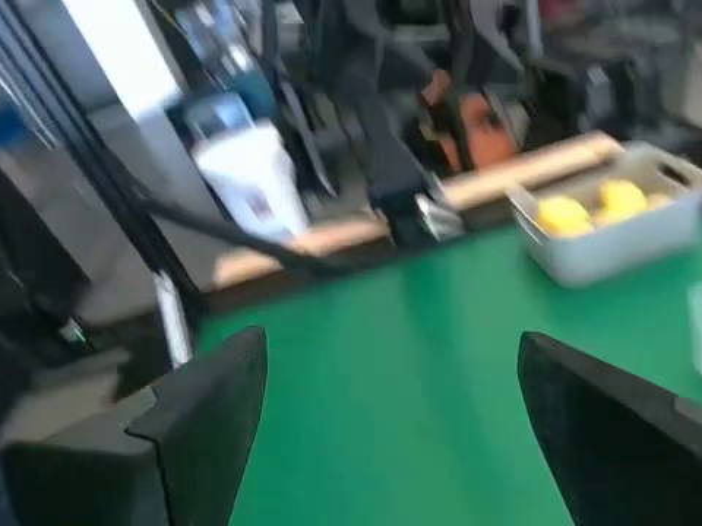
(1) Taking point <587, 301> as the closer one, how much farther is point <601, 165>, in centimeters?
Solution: 20.2 centimeters
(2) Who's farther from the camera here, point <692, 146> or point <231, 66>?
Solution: Point <231, 66>
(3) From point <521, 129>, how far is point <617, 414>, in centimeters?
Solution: 225.1 centimeters
